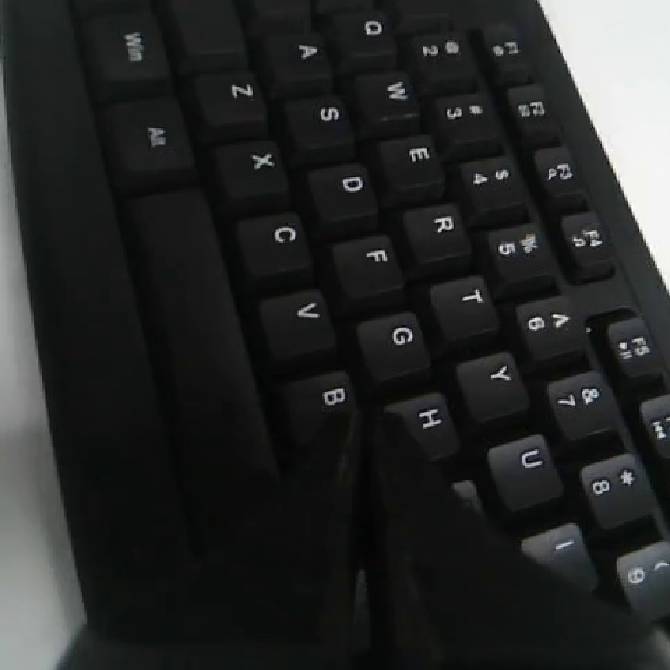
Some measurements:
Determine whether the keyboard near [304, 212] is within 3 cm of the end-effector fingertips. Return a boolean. False
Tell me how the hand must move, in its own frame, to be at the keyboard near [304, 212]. Left: 1.2 cm / up: 3.9 cm / forward: 5.4 cm
